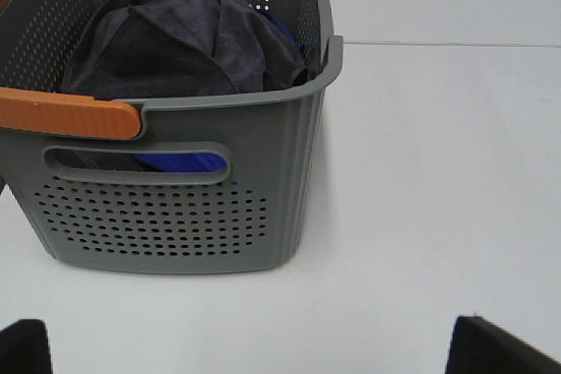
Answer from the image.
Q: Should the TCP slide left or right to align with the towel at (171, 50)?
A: left
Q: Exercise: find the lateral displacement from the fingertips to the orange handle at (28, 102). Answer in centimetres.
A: Just about 12.1 cm to the left.
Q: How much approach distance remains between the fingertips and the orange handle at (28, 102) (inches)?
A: That'd be 7.4 in.
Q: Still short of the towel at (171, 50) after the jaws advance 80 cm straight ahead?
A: no
